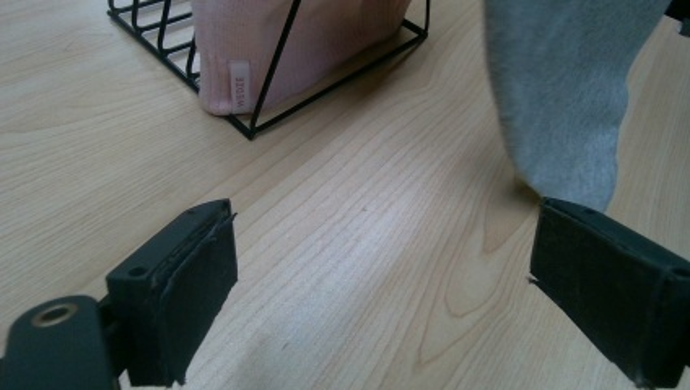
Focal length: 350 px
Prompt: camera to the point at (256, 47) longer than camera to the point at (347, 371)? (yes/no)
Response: yes

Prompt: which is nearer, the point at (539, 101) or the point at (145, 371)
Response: the point at (145, 371)

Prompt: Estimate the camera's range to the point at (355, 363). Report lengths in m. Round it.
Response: about 0.15 meters

